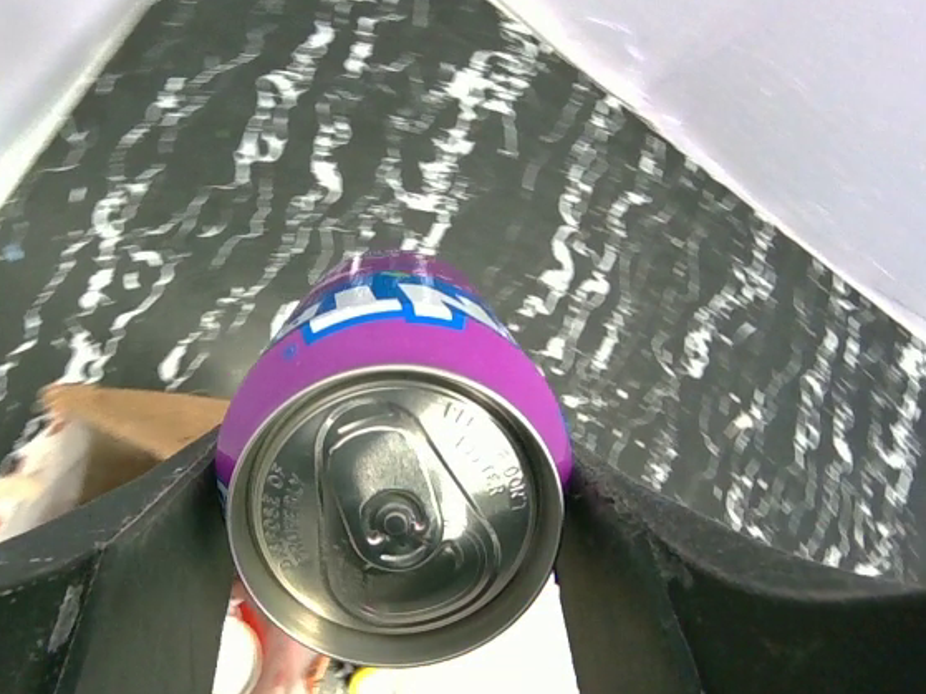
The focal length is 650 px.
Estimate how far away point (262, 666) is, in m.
0.354
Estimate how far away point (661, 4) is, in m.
0.539
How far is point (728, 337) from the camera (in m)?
0.641
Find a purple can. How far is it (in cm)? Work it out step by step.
Pixel: (395, 461)
Edges: (261, 606), (520, 347)
Apparent size = √((520 − 261)² + (606 − 347)²) = 366 px
Actual size ≈ 6.3 cm
Distance = focal length × actual size ÷ apparent size = 650 × 6.3 ÷ 366 = 11.2 cm
